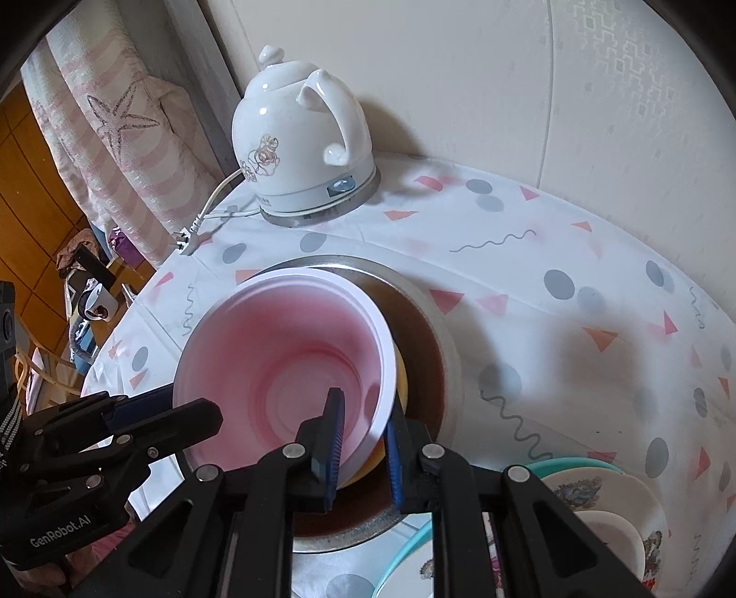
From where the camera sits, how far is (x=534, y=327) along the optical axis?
0.178 metres

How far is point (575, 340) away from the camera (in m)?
0.165

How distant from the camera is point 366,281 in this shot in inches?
6.85

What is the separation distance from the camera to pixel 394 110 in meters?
0.279

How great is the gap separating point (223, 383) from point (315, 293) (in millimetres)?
77

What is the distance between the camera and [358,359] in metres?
0.152

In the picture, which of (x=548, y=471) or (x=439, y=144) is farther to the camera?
(x=439, y=144)

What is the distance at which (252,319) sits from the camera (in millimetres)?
157

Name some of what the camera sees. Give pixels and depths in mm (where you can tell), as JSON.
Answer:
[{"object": "teal plate", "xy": [577, 464]}, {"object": "metal bowl", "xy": [441, 331], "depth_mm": 145}, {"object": "pink bowl", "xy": [285, 359], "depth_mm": 174}, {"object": "yellow bowl", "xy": [401, 377]}]

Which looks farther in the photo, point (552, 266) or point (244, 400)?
point (552, 266)

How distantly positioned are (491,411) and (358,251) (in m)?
0.172

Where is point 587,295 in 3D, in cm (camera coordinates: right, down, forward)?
(18.5, -2.0, 18.1)

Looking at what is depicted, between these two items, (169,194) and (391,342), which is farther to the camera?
(169,194)

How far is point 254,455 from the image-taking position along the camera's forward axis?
13.9cm

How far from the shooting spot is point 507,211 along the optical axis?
0.247m

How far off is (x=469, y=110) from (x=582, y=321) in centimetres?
24.6

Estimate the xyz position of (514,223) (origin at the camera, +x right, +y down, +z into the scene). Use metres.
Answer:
(0.146, -0.093, 0.236)

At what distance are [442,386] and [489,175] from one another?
0.279 meters
